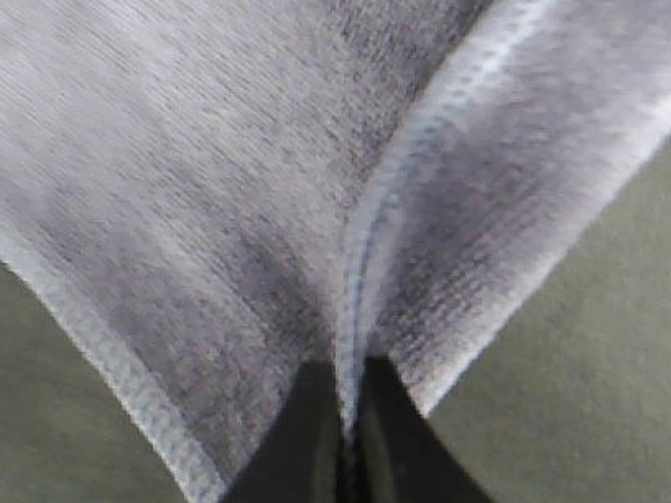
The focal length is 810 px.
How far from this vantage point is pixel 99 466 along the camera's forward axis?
9.50 inches

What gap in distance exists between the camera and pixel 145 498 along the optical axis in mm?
245

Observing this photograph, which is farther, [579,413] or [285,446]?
[579,413]

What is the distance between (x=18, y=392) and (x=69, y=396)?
14 millimetres

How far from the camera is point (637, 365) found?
23.1cm

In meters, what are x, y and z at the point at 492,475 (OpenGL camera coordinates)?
(0.046, -0.066, -0.243)

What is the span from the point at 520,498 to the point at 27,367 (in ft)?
0.484

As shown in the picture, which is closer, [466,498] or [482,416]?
[466,498]

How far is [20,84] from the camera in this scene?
190 millimetres

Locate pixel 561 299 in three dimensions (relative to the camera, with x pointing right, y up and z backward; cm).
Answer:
(6.2, -1.3, -22.4)

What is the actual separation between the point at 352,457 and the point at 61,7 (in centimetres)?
13.8

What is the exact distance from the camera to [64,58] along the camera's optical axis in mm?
190

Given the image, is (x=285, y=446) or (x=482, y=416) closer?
(x=285, y=446)

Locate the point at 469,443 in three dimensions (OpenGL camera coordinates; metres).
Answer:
(0.039, -0.055, -0.239)

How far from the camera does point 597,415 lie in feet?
0.775

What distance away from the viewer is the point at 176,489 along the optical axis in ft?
0.800

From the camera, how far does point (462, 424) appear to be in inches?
9.34

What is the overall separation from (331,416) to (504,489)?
0.529 ft

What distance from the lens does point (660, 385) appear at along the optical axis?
233mm

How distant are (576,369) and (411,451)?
6.00 inches
